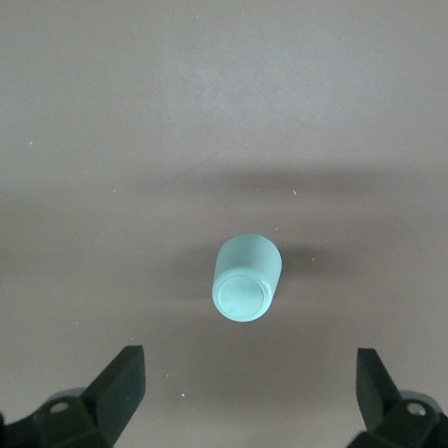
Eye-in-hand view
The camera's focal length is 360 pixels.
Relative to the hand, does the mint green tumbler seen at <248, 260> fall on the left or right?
Left.
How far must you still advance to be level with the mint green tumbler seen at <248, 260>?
Approximately 192 mm.
